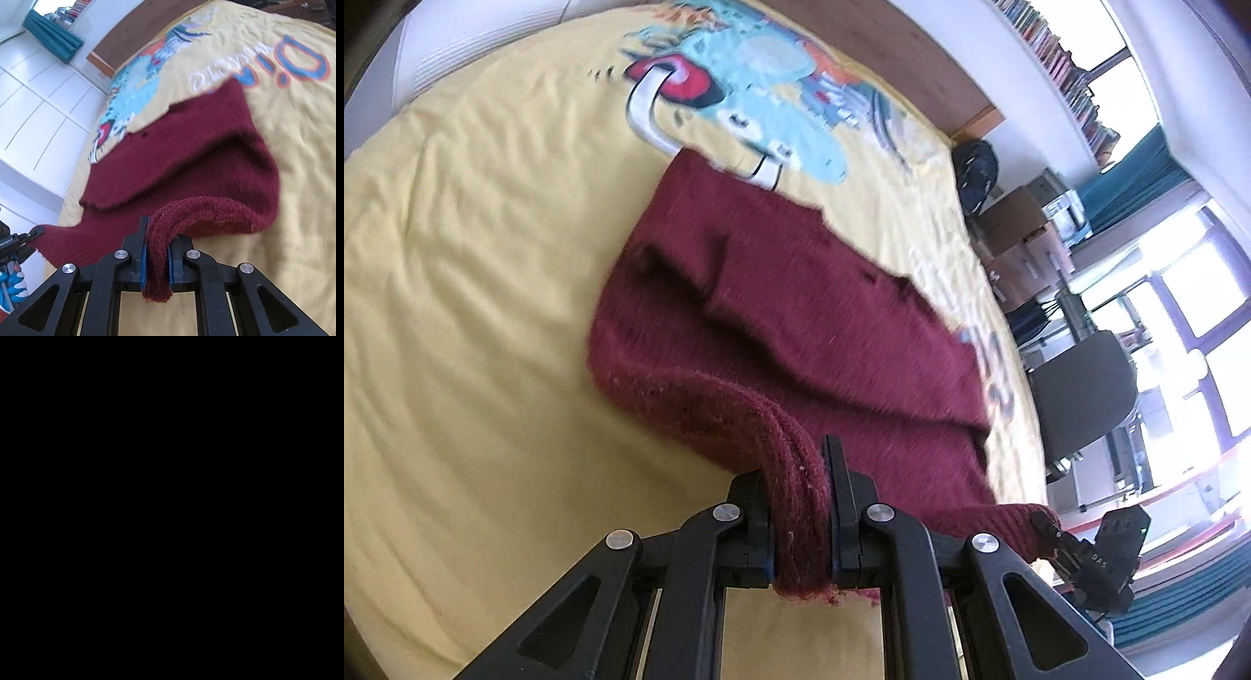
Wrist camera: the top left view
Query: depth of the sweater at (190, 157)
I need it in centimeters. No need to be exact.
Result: 26
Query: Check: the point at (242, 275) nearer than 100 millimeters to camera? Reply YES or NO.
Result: YES
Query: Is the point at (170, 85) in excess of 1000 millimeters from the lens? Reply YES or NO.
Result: NO
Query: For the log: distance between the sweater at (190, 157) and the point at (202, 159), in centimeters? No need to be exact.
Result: 2
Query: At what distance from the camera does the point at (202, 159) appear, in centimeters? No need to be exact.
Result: 26
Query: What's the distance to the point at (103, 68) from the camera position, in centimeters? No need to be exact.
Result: 161
